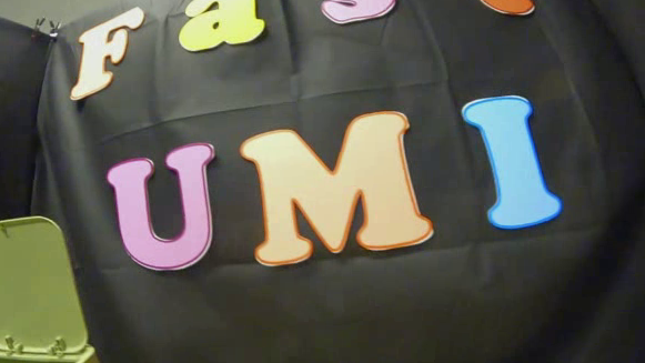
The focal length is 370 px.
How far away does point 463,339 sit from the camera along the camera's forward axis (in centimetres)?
57.2

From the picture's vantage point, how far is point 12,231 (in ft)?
0.916

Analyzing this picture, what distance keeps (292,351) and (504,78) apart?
2.550ft

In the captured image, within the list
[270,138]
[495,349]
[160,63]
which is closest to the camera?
[495,349]

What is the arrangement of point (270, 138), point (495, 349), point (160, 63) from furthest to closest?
point (160, 63) > point (270, 138) > point (495, 349)

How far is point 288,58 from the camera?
798mm

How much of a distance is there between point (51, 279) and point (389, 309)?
530 mm

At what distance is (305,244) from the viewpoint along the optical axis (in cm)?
65.1

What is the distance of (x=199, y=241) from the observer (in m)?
0.687

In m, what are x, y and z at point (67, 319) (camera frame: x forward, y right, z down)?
(0.291, -0.269, 0.157)

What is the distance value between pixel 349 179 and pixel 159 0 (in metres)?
0.934

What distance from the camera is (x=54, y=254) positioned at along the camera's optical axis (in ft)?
0.961

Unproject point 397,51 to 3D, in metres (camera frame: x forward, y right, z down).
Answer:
(0.767, 0.178, -0.333)

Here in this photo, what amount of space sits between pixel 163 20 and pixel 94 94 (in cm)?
32.7

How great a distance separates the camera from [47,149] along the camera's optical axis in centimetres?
88.1

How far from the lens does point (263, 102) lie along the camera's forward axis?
2.499 ft

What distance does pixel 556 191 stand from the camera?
607mm

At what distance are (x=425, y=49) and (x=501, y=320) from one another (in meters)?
0.642

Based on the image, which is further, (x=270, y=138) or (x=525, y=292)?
(x=270, y=138)

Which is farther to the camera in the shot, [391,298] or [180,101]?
[180,101]

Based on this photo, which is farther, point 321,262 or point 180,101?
point 180,101

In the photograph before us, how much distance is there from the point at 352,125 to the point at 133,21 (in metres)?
0.842

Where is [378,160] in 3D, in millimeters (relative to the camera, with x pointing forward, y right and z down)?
(674, 103, -47)
